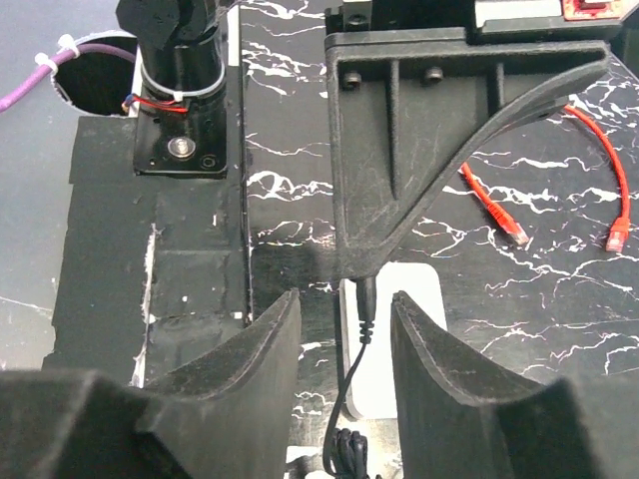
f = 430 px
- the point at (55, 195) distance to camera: 32.1 cm.
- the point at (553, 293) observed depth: 34.6 cm.
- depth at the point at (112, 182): 33.2 cm.
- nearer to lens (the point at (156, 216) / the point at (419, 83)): The point at (419, 83).
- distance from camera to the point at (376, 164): 15.9 cm.
